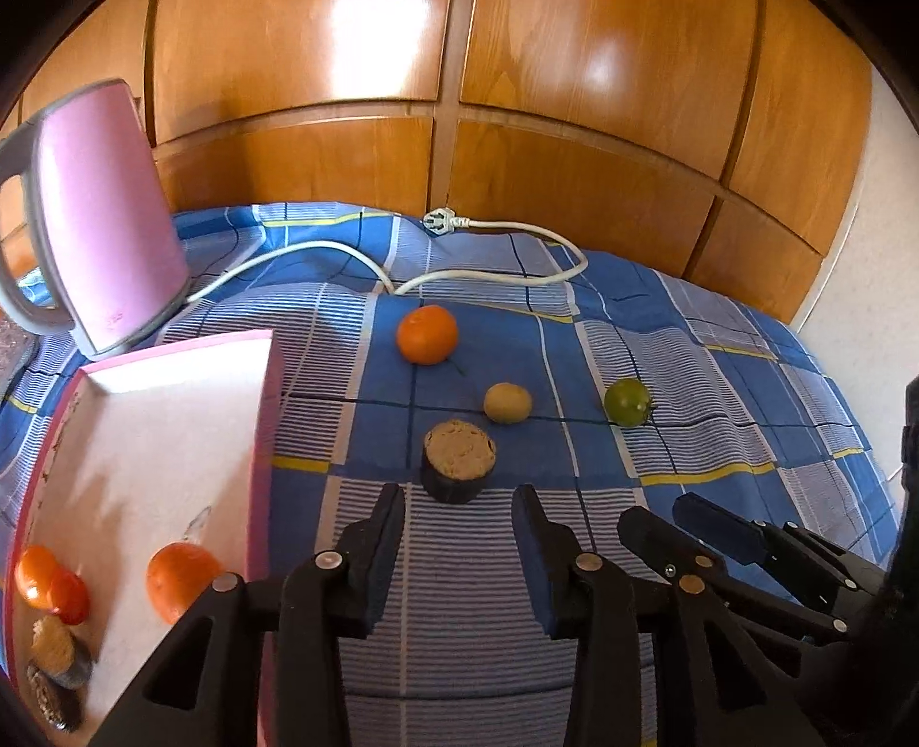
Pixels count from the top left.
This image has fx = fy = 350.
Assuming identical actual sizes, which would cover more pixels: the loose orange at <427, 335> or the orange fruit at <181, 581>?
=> the orange fruit
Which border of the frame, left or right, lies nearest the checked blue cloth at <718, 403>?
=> right
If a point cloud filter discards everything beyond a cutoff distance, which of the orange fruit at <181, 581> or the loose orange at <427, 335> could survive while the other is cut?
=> the orange fruit
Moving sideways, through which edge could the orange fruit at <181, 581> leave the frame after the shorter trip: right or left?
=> left
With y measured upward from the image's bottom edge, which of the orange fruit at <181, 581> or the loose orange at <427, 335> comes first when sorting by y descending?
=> the loose orange
